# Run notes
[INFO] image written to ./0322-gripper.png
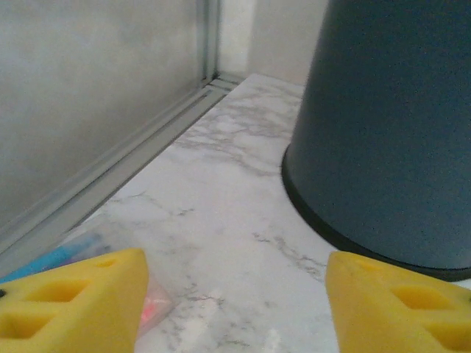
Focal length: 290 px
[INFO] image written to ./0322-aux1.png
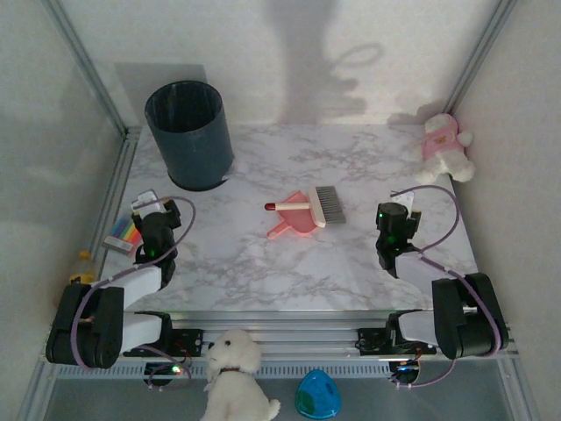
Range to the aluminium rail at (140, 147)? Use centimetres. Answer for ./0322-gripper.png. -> 35.5 centimetres
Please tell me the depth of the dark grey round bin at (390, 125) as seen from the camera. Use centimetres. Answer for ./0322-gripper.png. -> 18.0 centimetres
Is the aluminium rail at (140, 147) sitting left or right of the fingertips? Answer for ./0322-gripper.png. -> Left
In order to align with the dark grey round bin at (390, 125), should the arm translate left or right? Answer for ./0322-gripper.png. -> Right
